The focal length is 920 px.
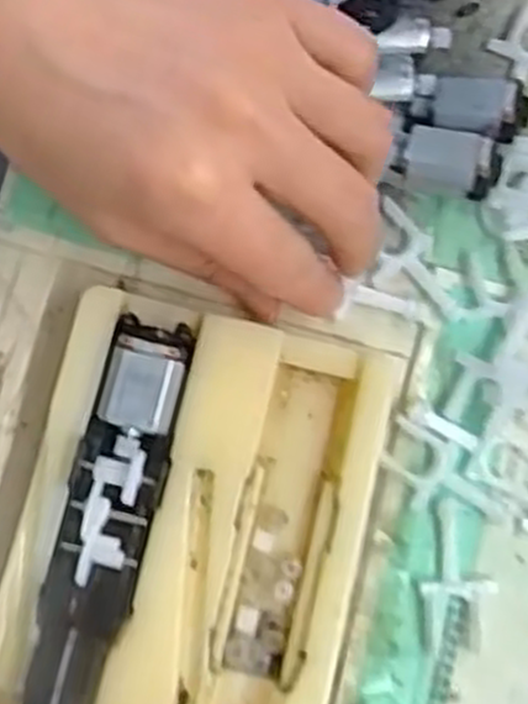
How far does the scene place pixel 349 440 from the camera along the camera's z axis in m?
0.26

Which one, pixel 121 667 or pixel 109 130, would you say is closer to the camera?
pixel 109 130

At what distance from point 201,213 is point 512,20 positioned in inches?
5.44

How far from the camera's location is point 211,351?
0.26 metres

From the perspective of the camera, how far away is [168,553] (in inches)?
9.90

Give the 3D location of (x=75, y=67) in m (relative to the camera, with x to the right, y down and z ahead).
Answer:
(-0.044, -0.066, 0.208)

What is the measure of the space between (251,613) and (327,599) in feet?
0.07

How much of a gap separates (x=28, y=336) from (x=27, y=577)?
0.07 metres

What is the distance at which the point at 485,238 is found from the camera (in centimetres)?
28.1

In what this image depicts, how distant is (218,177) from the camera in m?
0.21

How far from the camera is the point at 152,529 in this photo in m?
0.25

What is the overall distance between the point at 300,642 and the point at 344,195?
117 millimetres

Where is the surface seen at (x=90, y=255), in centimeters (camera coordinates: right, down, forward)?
(-5.2, -2.9, 27.4)

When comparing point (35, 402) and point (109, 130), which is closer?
point (109, 130)

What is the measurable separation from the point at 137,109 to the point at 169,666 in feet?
0.47

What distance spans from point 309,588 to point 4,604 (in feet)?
0.26

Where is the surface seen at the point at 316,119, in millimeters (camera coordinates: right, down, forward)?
(13, -57, 220)

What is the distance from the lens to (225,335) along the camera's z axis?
0.26 metres

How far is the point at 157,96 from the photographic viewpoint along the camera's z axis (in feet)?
0.67

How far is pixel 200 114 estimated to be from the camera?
20.4 cm
